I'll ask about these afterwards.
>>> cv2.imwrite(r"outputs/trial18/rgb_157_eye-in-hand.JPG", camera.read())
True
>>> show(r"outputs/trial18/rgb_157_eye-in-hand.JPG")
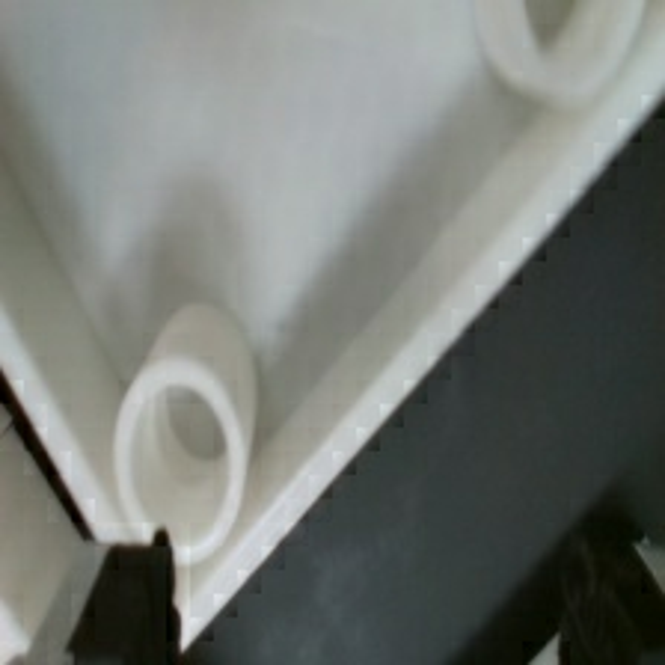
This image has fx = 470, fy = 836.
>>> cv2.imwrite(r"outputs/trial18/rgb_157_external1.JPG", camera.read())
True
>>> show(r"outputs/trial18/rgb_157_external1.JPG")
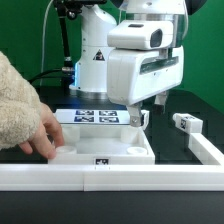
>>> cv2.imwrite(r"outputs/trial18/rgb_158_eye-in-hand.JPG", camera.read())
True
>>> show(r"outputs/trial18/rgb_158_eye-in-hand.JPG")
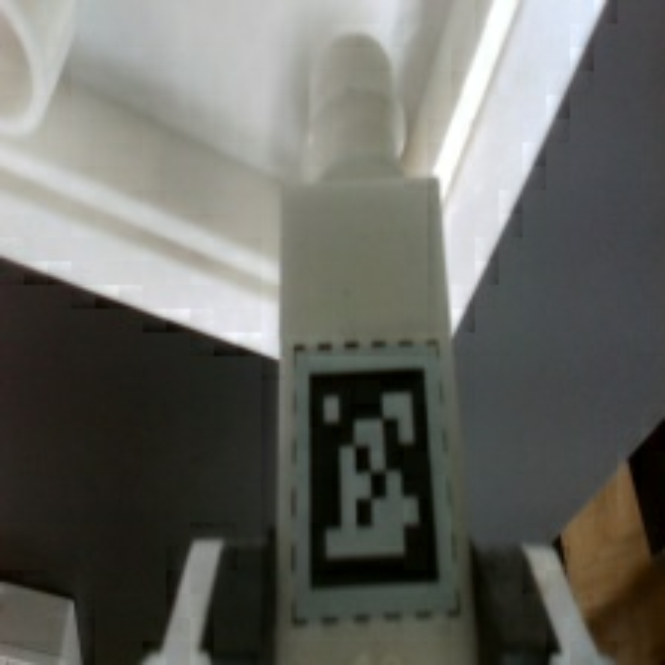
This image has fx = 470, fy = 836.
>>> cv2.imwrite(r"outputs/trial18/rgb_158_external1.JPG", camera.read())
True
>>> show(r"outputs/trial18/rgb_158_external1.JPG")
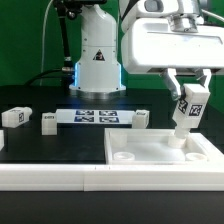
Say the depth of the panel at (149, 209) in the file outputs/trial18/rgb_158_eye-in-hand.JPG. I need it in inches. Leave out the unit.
6.3
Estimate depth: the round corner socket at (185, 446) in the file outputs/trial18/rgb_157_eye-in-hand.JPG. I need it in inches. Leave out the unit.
6.1
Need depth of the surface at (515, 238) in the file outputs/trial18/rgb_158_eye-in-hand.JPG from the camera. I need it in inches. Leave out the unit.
8.0
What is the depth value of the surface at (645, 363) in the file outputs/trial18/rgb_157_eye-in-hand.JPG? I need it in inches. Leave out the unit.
6.3
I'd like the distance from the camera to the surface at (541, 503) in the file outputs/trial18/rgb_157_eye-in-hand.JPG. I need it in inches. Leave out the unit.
6.5
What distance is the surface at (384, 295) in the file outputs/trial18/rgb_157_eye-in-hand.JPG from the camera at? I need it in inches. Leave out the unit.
5.9
